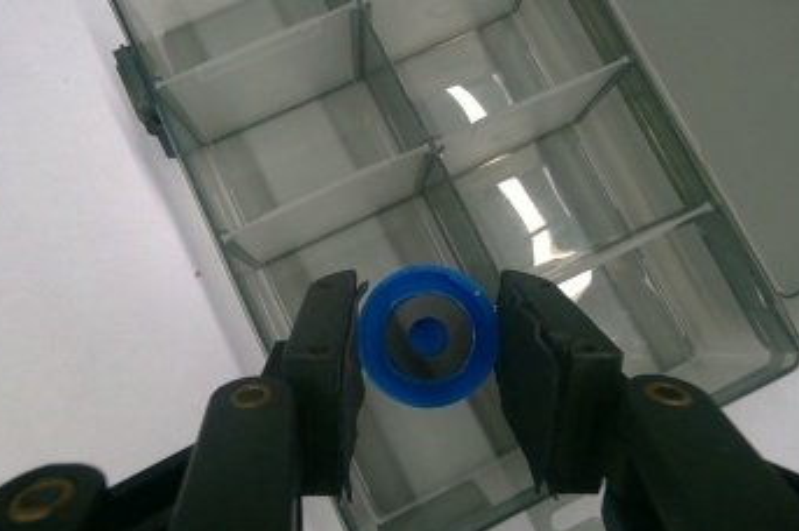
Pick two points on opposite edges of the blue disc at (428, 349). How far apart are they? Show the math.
Real span ≈ 2.5 cm
Edge pixels: (428, 266), (428, 406)
Span in pixels = 406 - 266 = 140 px
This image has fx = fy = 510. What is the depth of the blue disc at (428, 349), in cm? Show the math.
Distance from the camera = focal length * real span / span in pixels = 510 * 2.5 / 140 = 9.1 cm
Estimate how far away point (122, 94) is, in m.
0.18
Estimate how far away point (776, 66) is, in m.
0.19
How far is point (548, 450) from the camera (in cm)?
7.2
